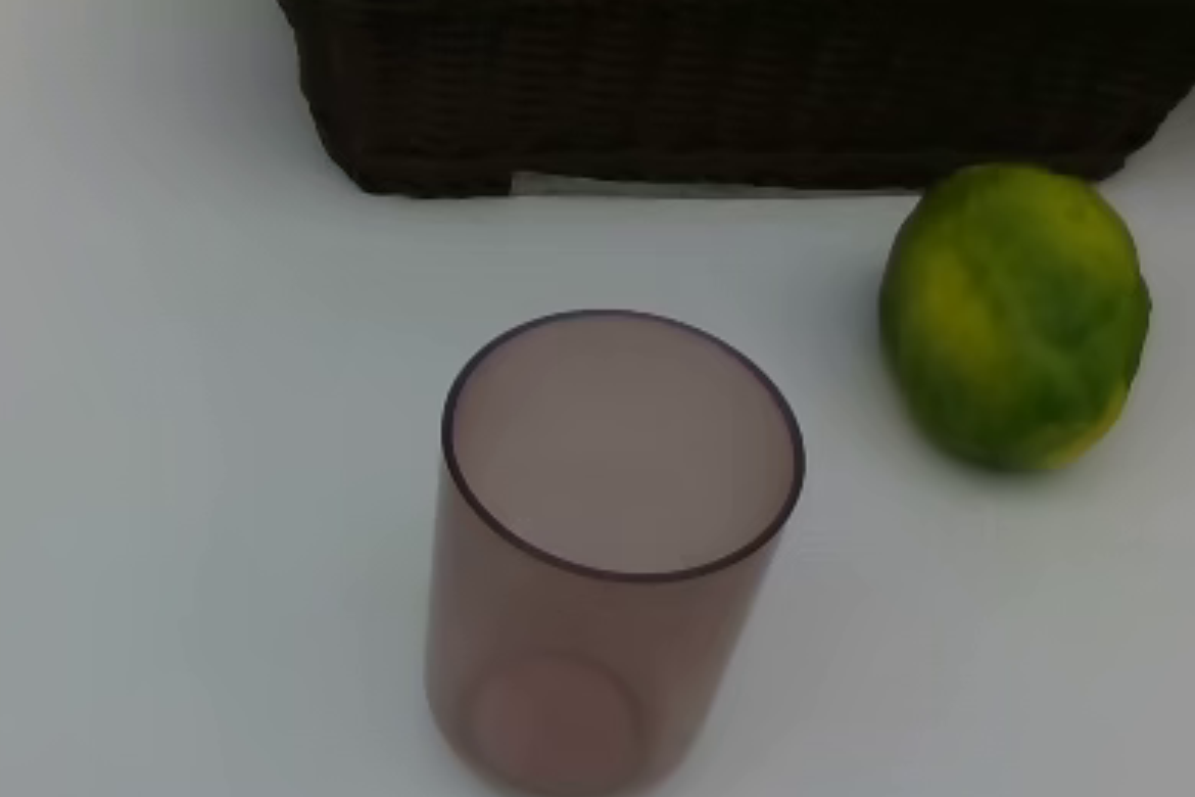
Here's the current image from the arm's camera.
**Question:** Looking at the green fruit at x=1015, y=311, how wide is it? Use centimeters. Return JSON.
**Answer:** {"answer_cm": 6.3}

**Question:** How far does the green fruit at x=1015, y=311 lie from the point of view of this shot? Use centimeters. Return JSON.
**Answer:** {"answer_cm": 43.0}

